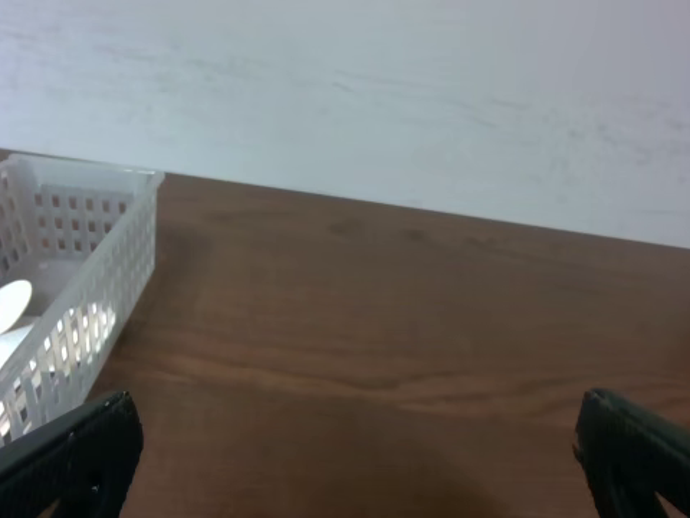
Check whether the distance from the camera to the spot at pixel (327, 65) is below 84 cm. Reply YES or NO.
YES.
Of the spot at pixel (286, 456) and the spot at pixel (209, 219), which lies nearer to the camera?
When the spot at pixel (286, 456) and the spot at pixel (209, 219) are compared by distance to the camera, the closer is the spot at pixel (286, 456).
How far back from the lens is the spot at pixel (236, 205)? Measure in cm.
The distance from the camera to the spot at pixel (236, 205) is 57 cm.
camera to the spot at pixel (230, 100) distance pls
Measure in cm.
The distance from the camera to the spot at pixel (230, 100) is 56 cm.
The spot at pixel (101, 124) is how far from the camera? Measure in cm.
From the look of it, the spot at pixel (101, 124) is 58 cm from the camera.
